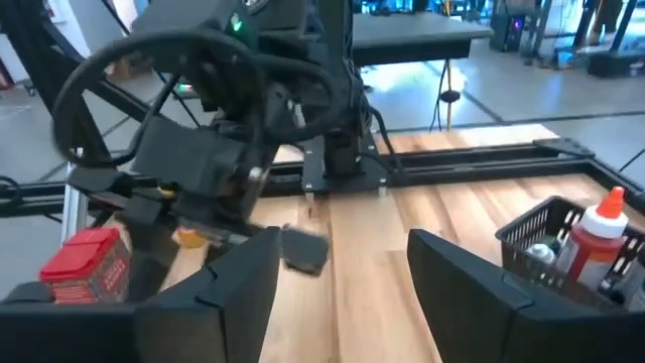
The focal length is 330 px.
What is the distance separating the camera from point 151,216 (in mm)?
206

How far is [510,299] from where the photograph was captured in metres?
0.060

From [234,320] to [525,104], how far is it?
3.516 m

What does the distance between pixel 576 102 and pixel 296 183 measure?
341.6cm

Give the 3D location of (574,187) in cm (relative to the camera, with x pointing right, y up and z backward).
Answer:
(36.1, -0.5, -46.0)

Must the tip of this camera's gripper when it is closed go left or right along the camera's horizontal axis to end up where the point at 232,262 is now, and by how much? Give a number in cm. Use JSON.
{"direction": "left", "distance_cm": 3.1}

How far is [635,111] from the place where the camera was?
2.629 metres

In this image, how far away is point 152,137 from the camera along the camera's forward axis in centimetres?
17.7

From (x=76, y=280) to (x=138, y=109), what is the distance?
231mm

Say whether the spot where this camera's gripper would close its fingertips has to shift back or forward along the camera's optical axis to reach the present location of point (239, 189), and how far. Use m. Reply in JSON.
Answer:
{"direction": "forward", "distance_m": 0.088}

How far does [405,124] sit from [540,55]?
8.795ft

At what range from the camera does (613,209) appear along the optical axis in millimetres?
255

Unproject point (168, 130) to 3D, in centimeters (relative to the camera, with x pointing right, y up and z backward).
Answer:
(-8.2, 2.8, -17.7)

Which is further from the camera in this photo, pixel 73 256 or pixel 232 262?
pixel 73 256

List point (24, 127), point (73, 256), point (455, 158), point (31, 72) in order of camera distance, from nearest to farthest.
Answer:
point (73, 256) < point (31, 72) < point (455, 158) < point (24, 127)

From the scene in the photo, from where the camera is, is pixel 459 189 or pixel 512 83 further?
pixel 512 83

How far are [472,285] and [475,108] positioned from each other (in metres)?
3.269

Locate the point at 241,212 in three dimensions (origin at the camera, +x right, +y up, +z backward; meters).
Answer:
(-0.051, -0.019, -0.214)

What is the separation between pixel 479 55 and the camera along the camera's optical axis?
443.3 cm

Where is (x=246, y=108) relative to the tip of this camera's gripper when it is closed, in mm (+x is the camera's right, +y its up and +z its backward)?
(-60, 69, -111)

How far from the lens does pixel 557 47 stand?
12.549 feet

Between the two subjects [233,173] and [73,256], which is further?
[73,256]

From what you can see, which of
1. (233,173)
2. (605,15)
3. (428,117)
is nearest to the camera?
(233,173)

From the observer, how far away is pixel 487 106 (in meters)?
2.972

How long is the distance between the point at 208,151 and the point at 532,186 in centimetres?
47.2

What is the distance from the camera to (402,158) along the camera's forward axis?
1.742ft

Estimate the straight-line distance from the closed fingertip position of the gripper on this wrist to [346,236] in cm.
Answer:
30.9
